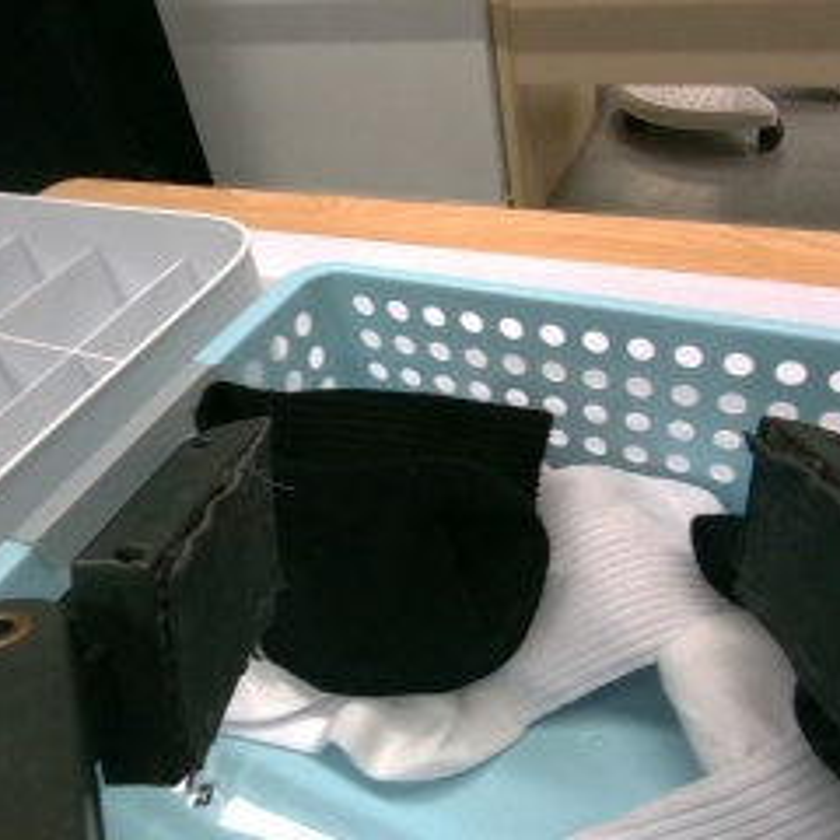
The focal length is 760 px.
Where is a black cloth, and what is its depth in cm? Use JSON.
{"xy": [414, 551], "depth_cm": 19.6}
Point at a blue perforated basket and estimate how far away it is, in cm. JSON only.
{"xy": [656, 379], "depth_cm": 24.7}
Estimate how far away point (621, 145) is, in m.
1.835
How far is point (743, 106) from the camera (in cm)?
166.3
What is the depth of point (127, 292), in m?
0.398
